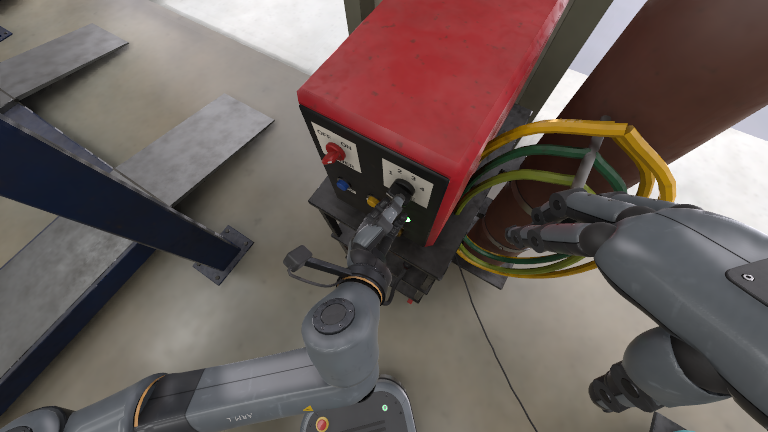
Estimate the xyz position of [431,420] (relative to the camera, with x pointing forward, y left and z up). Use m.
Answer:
(1.233, -0.208, -0.897)

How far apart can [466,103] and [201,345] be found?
161.1 centimetres

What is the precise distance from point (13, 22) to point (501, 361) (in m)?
4.465

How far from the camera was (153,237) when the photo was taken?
1.042m

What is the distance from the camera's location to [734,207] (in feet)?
5.114

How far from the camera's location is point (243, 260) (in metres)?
1.531

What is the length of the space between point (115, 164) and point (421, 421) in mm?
2314

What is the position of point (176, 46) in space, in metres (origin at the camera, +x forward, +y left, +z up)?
(2.196, 1.621, 1.324)

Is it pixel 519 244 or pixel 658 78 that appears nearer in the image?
pixel 519 244

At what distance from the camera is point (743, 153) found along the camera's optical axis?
5.528ft

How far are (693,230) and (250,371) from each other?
1.296 ft

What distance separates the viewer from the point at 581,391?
1.257 metres

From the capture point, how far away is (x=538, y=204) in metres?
0.738

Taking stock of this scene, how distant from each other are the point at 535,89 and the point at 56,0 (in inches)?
156.75

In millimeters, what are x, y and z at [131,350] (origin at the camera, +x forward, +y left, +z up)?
(1378, 1237, -659)

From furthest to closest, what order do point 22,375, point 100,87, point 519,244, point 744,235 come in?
point 100,87 > point 22,375 > point 519,244 > point 744,235

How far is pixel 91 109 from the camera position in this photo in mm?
1976

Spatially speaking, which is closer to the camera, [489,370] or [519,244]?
[519,244]

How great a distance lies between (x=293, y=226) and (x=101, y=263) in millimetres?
925

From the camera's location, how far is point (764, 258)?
108 mm

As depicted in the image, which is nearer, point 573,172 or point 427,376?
point 573,172

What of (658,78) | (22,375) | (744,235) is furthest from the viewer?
(22,375)

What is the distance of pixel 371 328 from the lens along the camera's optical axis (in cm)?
28.6
